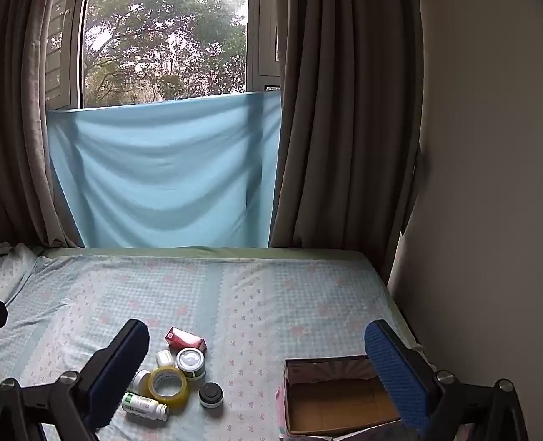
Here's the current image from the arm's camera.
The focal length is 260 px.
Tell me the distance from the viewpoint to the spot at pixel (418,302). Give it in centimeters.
around 86.5 centimeters
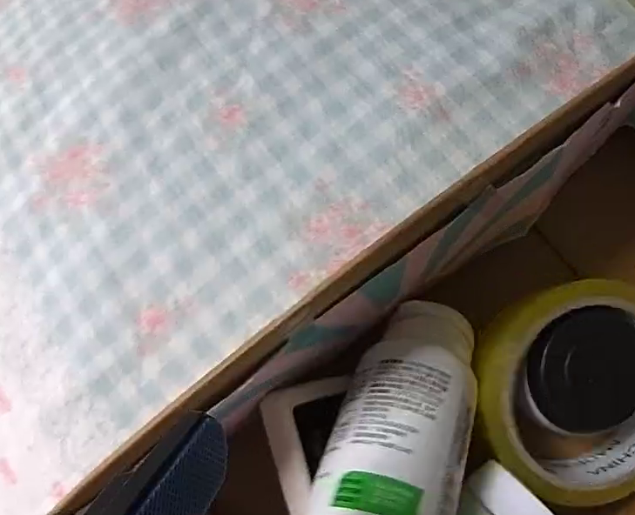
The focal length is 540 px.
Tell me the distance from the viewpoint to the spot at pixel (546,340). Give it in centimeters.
around 19.4 centimeters
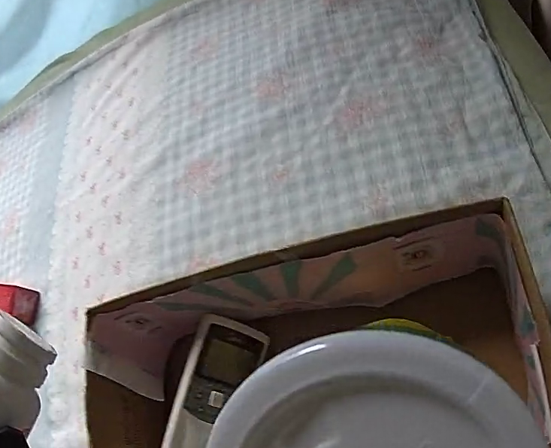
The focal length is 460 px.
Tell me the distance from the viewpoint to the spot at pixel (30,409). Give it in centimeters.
around 16.7 centimeters
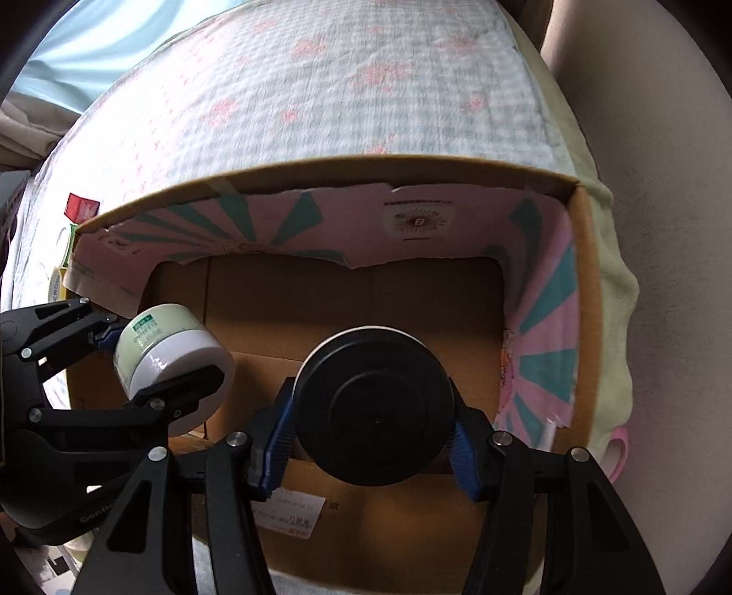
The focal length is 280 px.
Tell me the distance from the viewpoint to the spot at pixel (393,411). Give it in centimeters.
around 8.0 centimeters
